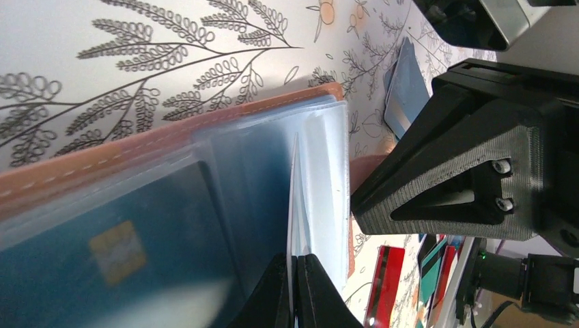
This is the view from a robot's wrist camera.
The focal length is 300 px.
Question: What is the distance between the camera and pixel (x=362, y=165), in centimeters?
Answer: 16.5 cm

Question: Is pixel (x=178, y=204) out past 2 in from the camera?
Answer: yes

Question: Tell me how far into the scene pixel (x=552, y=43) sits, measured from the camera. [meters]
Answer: 0.116 m

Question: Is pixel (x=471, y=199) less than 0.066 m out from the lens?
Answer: no

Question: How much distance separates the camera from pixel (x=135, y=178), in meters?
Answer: 0.071 m

